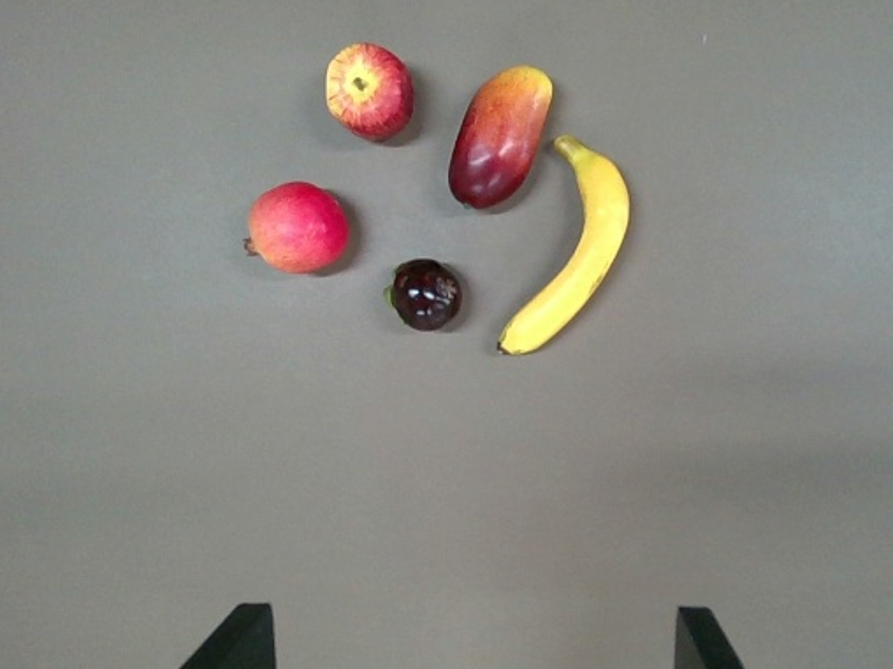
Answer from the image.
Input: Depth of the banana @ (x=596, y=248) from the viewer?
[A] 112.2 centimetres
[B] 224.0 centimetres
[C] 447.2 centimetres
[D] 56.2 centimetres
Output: [D] 56.2 centimetres
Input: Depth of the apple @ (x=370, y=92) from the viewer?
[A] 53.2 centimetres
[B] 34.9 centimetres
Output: [A] 53.2 centimetres
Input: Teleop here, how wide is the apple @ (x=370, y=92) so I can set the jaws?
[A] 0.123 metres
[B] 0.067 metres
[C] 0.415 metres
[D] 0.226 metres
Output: [B] 0.067 metres
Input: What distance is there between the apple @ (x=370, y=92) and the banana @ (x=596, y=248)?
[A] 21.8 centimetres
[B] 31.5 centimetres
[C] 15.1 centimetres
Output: [A] 21.8 centimetres
